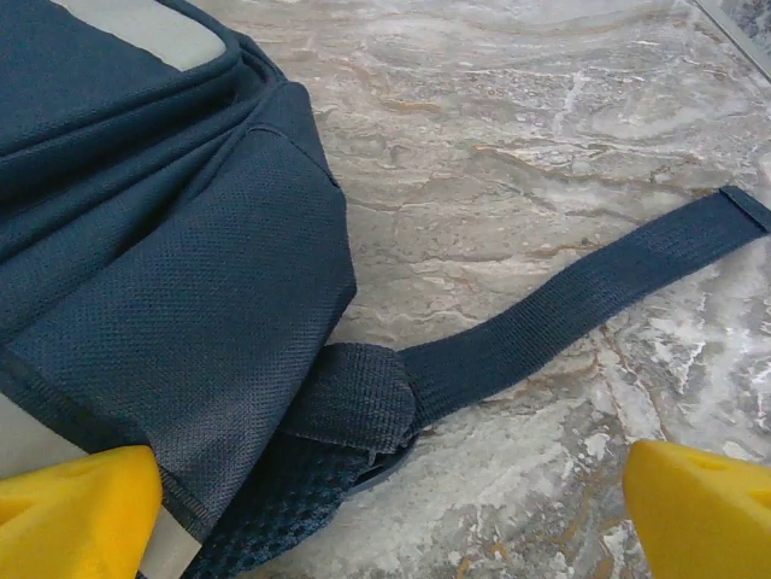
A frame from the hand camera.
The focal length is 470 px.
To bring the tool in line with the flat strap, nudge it right.
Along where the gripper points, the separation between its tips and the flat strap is 0.067 metres.
